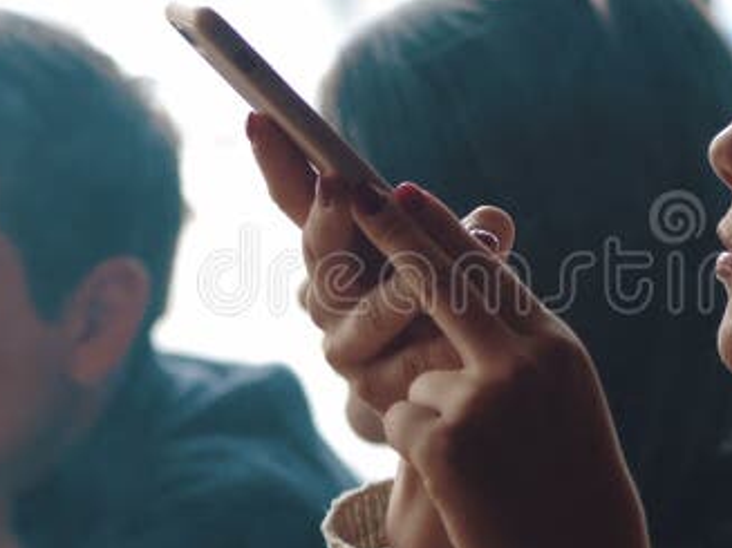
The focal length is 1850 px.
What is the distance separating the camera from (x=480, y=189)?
116cm

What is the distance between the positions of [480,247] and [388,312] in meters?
0.07

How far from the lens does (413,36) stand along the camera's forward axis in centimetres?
119

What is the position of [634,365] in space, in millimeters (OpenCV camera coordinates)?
(174, 60, 1187)

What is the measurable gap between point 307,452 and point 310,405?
1.6 inches

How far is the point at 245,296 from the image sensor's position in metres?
1.24

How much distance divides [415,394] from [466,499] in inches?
2.0

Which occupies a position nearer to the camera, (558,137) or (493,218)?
(493,218)

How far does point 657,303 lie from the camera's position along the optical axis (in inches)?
47.0

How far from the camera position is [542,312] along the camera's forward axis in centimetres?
79

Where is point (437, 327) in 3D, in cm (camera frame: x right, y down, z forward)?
(3, 2, 83)

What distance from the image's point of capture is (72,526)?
1167mm

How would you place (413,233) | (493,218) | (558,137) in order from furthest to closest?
(558,137) > (493,218) > (413,233)

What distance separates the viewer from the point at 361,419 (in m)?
1.08

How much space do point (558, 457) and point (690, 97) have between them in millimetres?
486

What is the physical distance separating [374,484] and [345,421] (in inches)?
10.0

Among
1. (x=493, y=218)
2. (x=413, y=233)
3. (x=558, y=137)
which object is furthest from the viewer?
(x=558, y=137)

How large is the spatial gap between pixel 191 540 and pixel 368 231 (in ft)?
1.40

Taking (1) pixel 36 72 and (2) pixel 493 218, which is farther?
(1) pixel 36 72

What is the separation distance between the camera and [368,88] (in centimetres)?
118

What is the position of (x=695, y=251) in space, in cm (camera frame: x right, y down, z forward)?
(22, -1, 120)

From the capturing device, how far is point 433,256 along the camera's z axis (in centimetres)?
77

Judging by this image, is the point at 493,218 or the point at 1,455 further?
the point at 1,455
